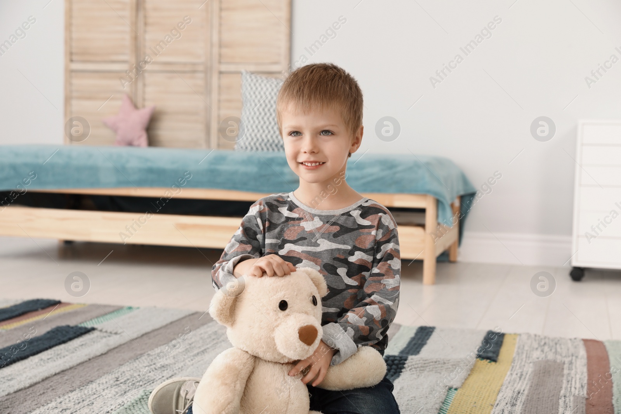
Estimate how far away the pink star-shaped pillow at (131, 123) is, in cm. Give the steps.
Edges: (126, 94), (126, 145)
Physical size ≈ 25.9 cm
Size in pixels = 145 - 94 = 51 px
Focal length ≈ 580 px
Distance from the camera = focal length × physical size / size in pixels = 580 × 25.9 / 51 = 294.5 cm
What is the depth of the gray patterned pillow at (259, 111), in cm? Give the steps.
Edges: (264, 76), (259, 151)
Physical size ≈ 34.6 cm
Size in pixels = √((264 - 259)² + (151 - 76)²) = 75 px
Distance from the camera = focal length × physical size / size in pixels = 580 × 34.6 / 75 = 267.6 cm
